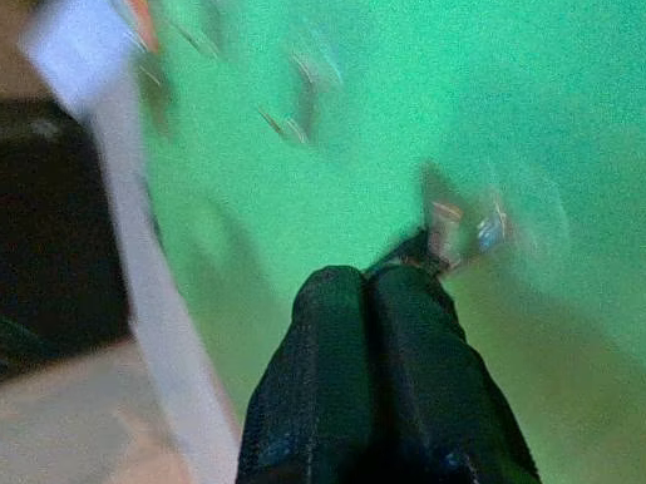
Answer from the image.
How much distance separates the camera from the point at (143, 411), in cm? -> From where the picture was taken, the point at (143, 411) is about 91.4cm away.
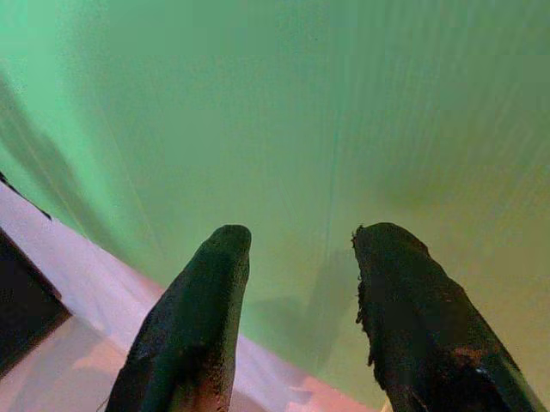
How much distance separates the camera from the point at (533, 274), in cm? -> From where the picture was taken, the point at (533, 274) is about 9.5cm away.
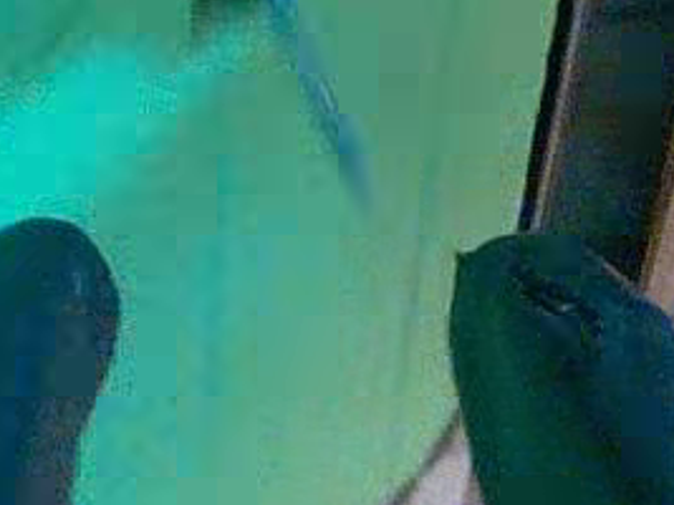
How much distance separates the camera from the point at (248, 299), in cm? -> From where the picture was taken, the point at (248, 299) is about 35.4cm away.
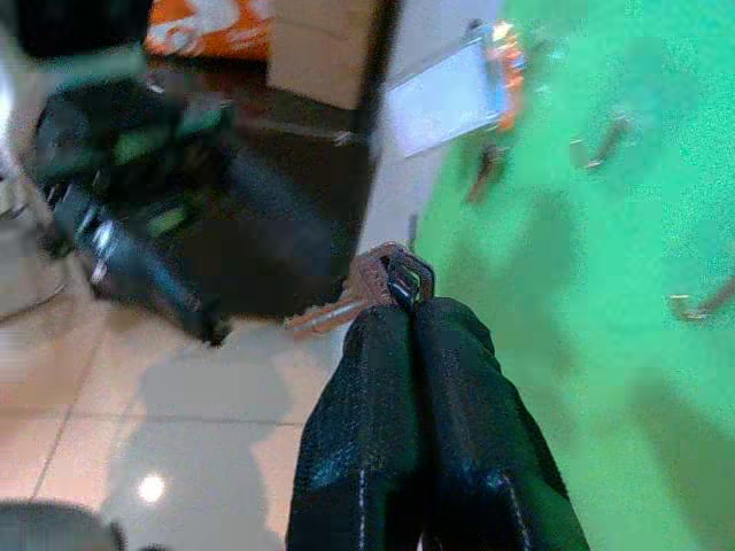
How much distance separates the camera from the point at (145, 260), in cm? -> From where the picture was taken, the point at (145, 260) is about 13.2cm away.
